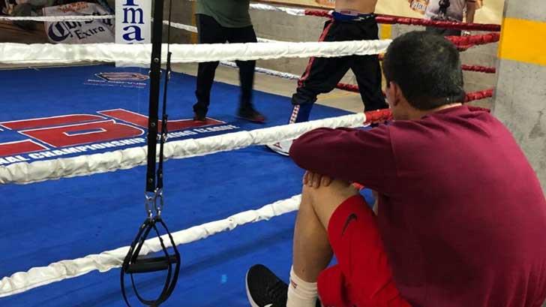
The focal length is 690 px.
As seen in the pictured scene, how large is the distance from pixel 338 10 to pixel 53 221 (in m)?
1.62

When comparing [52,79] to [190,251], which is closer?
[190,251]

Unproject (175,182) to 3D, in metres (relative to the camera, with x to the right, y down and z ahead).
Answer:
(-0.42, 0.12, 2.97)

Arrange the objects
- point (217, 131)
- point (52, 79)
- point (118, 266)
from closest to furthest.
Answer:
point (118, 266)
point (217, 131)
point (52, 79)

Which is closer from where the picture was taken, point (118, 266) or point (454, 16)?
point (118, 266)

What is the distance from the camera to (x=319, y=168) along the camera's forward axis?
152 cm

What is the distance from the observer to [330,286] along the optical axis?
157 centimetres

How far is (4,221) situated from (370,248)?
150 centimetres

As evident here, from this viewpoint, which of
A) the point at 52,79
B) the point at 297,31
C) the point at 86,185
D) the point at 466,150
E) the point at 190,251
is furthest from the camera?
the point at 297,31

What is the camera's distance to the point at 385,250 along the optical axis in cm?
145

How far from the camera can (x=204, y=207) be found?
8.75 feet

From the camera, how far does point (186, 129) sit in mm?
3934

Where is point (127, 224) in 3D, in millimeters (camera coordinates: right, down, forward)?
(-520, 255, 2459)

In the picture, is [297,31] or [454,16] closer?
[454,16]

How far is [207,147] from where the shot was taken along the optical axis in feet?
6.45

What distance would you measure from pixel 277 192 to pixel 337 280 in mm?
1385

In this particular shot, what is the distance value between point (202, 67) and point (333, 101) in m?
1.57

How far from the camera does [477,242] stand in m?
1.32

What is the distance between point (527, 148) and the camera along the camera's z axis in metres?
2.51

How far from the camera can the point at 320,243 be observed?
159cm

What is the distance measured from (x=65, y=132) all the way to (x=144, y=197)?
117cm

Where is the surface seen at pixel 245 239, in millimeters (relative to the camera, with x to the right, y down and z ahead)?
(-95, 300, 2387)

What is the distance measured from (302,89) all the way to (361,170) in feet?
6.50
